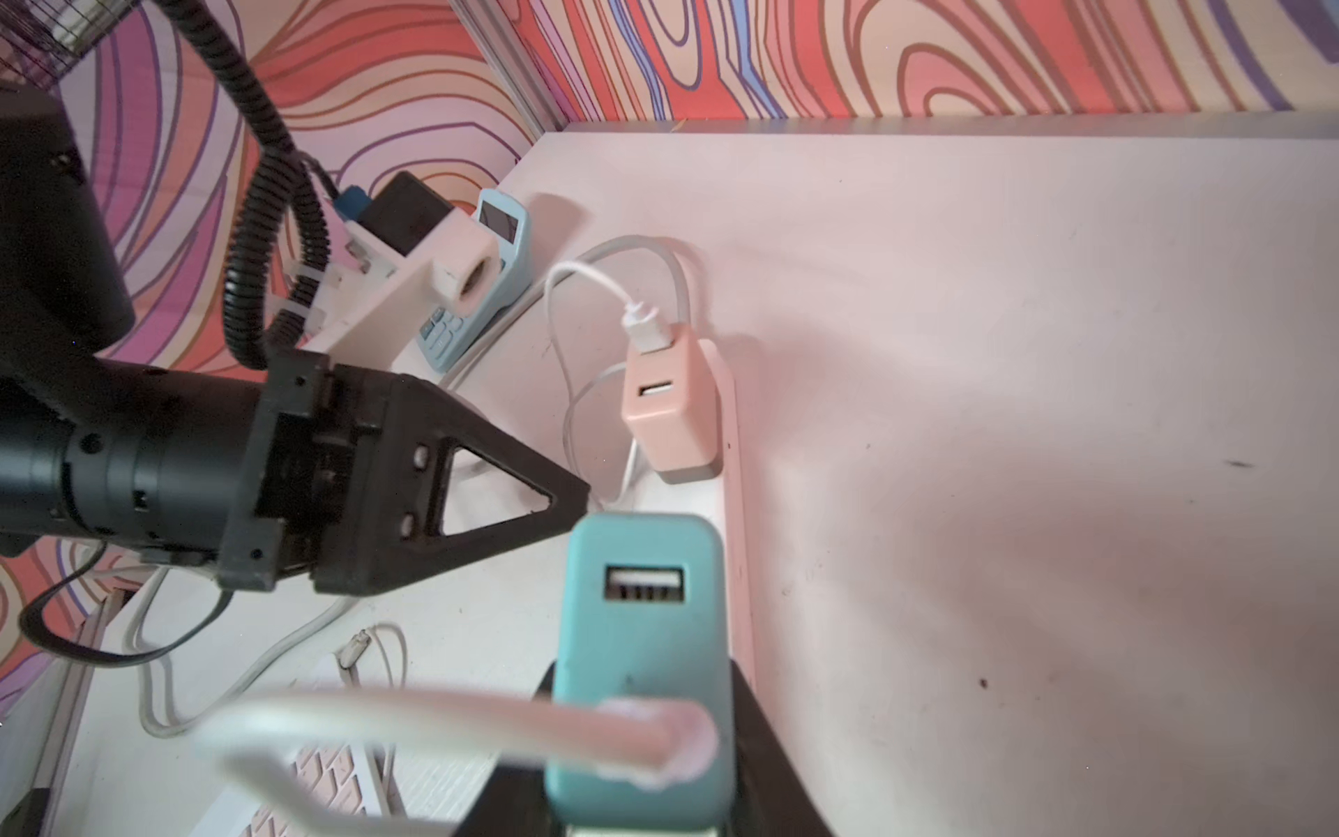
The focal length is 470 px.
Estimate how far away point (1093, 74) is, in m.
0.23
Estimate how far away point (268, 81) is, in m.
0.46
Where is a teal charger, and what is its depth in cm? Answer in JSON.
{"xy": [644, 651], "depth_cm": 7.1}
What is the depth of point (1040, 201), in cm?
20.7
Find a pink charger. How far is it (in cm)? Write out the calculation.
Position in the image: (671, 413)
Opposite edges: (648, 352), (703, 479)
Size in pixels = sqrt((703 - 648)**2 + (479 - 352)**2) = 138 px
Physical size ~ 5.3 cm
Distance from the camera = focal length * physical size / size in pixels = 470 * 5.3 / 138 = 18.1 cm
